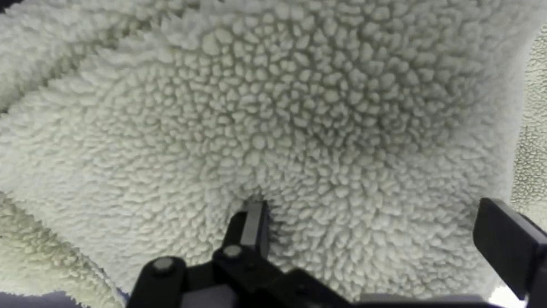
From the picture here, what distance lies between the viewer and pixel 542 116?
0.386 m

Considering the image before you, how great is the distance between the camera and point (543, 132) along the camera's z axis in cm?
38.5

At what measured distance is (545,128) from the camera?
38.5 cm

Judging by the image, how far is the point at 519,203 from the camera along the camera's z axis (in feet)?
1.281

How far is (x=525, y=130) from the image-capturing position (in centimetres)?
38.8
